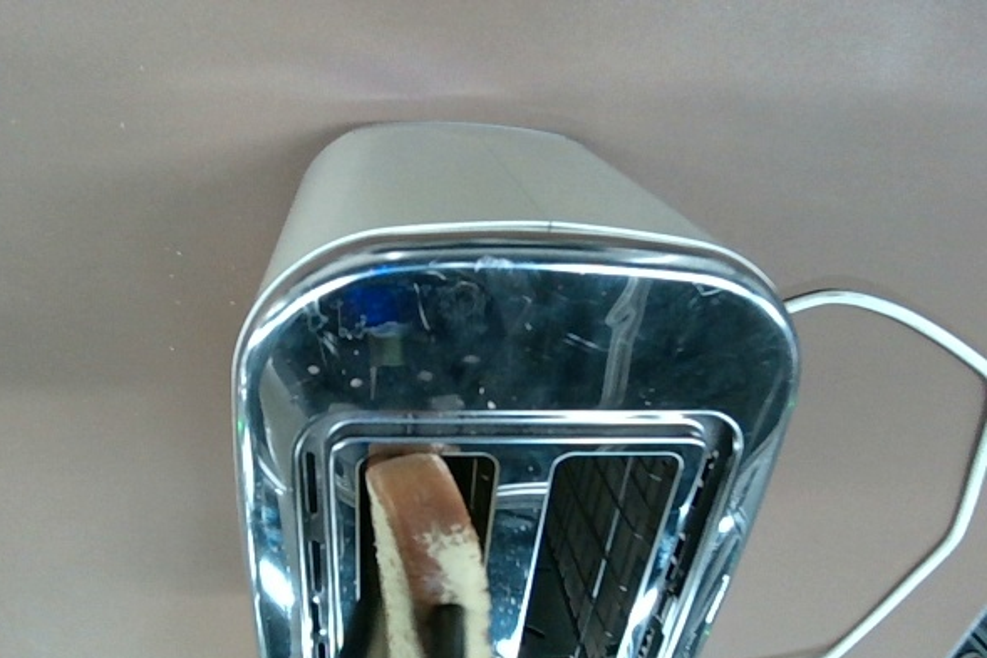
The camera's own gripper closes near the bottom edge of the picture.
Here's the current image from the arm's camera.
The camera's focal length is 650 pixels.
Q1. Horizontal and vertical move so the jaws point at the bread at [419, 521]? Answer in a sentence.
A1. Before approaching the bread at [419, 521], the arm must first move 0.2 centimeters to the right and 3.2 centimeters up.

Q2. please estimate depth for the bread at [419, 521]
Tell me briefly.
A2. The depth at the bread at [419, 521] is 15.8 centimeters.

